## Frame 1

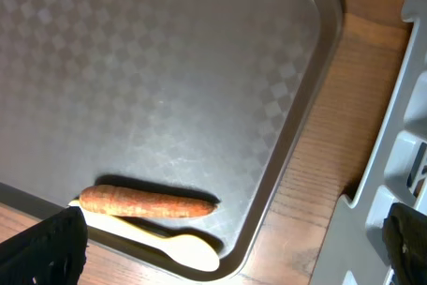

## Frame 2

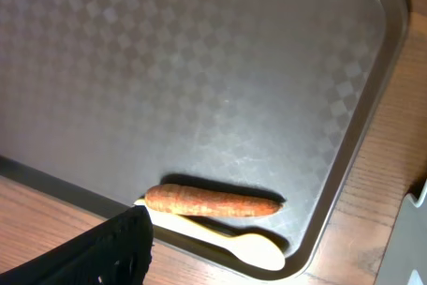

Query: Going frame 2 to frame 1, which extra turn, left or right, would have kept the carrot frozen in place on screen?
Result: left
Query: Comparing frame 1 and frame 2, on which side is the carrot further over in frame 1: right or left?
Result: left
